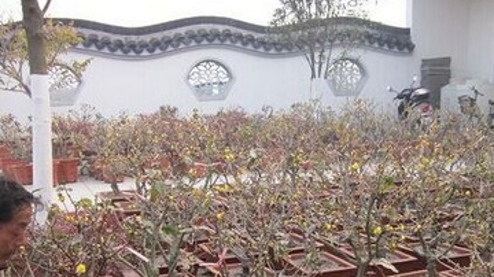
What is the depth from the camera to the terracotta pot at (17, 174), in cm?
734.8
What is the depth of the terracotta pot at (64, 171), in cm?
773.4
